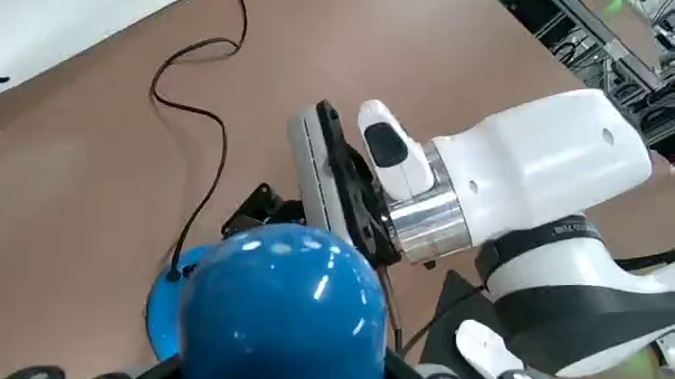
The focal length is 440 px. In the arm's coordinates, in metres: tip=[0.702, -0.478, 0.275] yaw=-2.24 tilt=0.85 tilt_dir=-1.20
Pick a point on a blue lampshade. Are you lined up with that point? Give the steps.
Blue lampshade: pixel (283, 337)
Spot straight below the gripper: (296, 332)
Error right in the image ≈ -0.025 m
Error up in the image ≈ -0.015 m
Image right, in the arm's axes = (cos(yaw), sin(yaw)) = (cos(-2.24), sin(-2.24)) = (-0.620, -0.784)
Image up, in the arm's axes = (-sin(yaw), cos(yaw)) = (0.784, -0.620)
Move = error right * image right + error up * image up = -0.025 * (-0.620, -0.784) + (-0.015) * (0.784, -0.620) = (0.004, 0.029) m
New position = tip + move = (0.702, -0.478) + (0.004, 0.029) = (0.706, -0.449) m
Length of the move = sqrt(0.004^2 + 0.029^2) = 0.029 m
Lined up (within 0.02 m)? 0.029 >= 0.02, so no
